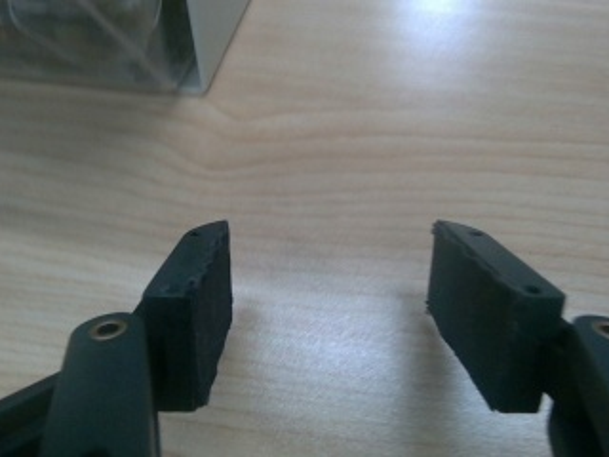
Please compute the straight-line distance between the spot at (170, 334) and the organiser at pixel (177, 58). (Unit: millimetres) ~116 millimetres
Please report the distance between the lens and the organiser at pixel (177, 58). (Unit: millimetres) Its depth is about 149 millimetres.
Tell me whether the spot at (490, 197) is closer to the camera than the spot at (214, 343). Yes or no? no
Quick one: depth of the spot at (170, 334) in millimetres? I'd estimate 68 millimetres.
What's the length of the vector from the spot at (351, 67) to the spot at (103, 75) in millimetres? approx 97 millimetres
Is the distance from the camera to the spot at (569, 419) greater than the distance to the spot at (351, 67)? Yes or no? no
